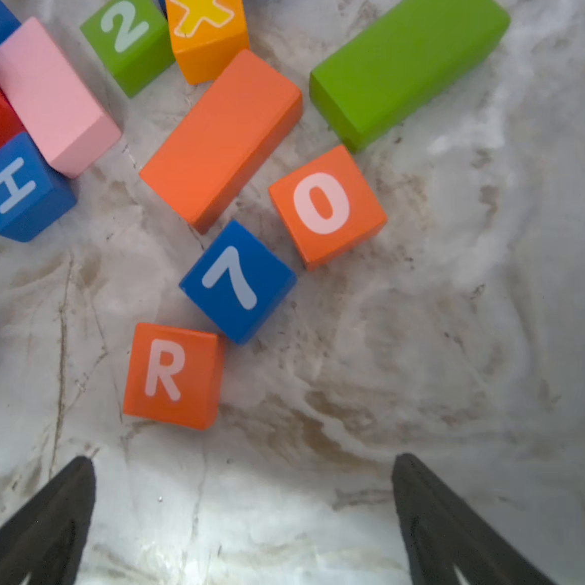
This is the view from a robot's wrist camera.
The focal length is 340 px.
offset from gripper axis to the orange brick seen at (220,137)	0.01 m left and 0.08 m up.
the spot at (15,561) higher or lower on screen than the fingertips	Lower.
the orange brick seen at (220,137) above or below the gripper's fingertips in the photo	Above.
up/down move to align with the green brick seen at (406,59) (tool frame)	0.10 m up.
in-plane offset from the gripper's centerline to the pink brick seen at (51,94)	0.08 m left and 0.09 m up.
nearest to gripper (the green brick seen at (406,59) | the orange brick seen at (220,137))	The orange brick.
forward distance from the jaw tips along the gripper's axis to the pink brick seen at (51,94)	0.09 m.
